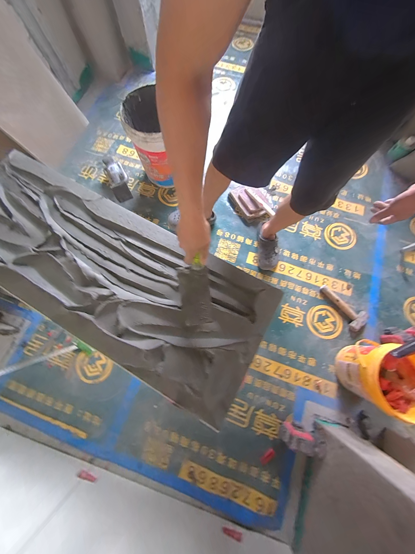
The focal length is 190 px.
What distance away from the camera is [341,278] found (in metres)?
0.987

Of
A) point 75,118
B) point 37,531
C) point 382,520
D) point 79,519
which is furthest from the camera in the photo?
point 75,118

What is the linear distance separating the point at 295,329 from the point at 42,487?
116.3 cm

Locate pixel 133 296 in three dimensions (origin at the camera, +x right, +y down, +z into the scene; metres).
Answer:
(-0.231, 0.062, 0.595)

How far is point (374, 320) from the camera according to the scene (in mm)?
905

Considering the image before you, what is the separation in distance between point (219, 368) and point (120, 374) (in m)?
0.635

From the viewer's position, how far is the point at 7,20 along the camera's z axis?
0.864 meters

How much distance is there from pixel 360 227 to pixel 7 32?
1.967 metres

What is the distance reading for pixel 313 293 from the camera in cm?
97.4

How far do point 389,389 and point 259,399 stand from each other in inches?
19.20

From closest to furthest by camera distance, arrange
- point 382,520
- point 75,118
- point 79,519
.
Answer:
point 382,520 → point 79,519 → point 75,118

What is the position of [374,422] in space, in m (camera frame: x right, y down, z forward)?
(0.707, 0.613, 0.803)

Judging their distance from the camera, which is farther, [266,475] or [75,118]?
[75,118]

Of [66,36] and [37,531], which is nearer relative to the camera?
[37,531]

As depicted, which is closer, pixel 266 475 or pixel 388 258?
pixel 266 475

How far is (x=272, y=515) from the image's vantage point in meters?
0.723

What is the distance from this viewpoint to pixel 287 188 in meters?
1.129

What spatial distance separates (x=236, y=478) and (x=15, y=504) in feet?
2.528

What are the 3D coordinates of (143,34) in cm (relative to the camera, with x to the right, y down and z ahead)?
(-43.4, -165.4, 129.6)

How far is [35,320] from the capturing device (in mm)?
935

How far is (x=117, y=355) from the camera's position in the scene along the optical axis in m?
0.550

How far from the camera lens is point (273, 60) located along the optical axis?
39.9cm

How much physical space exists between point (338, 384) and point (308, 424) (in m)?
0.232
